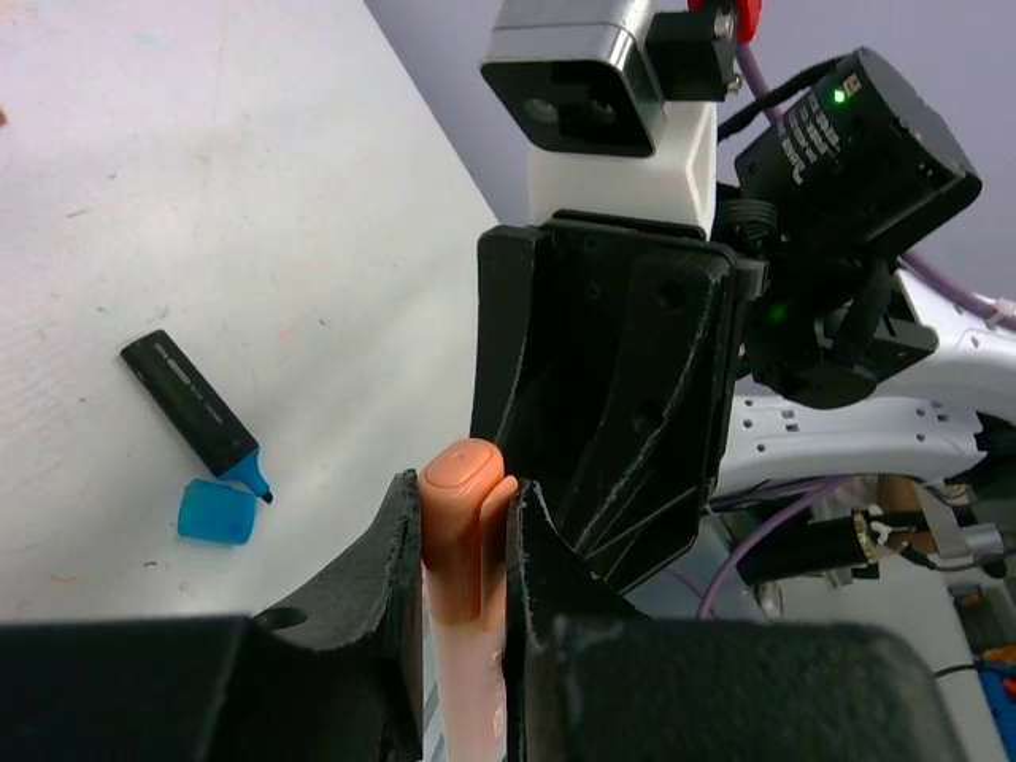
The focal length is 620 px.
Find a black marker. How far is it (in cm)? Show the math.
Position in the image: (188, 400)
Opposite edges: (139, 340), (270, 501)
Apparent span = √((270 - 139)² + (501 - 340)²) = 208 px
Real span ≈ 9.8 cm
Distance from the camera = focal length · real span / apparent span = 620 · 9.8 / 208 = 29.2 cm
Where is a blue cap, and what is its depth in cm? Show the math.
Position in the image: (216, 511)
Opposite edges: (212, 540), (223, 484)
Apparent span = √((223 - 212)² + (540 - 484)²) = 57 px
Real span ≈ 2.6 cm
Distance from the camera = focal length · real span / apparent span = 620 · 2.6 / 57 = 28.3 cm
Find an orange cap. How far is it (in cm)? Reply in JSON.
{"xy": [467, 492], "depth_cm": 12.9}
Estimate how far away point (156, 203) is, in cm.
32.6
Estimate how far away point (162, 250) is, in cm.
32.1
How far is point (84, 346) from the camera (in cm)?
27.4
